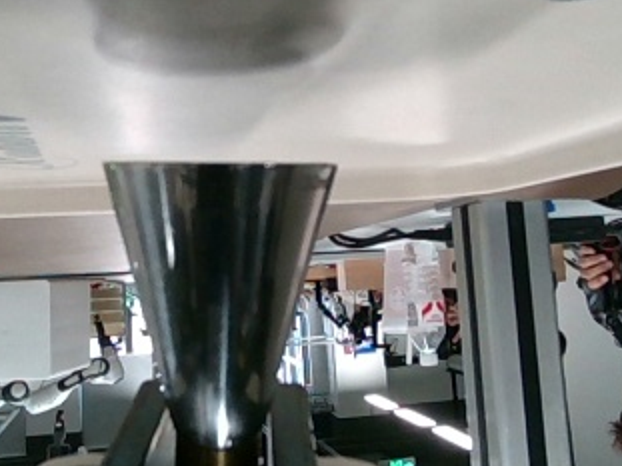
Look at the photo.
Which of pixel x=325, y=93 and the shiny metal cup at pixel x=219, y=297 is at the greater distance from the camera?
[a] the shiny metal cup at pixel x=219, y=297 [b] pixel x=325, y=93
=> b
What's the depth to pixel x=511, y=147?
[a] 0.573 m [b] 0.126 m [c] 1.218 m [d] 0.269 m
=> d
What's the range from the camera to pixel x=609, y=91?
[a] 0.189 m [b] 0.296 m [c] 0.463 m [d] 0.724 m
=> a
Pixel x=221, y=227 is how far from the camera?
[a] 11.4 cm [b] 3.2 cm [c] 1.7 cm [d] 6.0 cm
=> a
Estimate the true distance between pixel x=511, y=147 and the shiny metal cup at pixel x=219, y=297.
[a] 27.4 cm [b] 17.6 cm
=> b
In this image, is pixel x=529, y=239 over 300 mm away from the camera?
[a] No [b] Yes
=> b
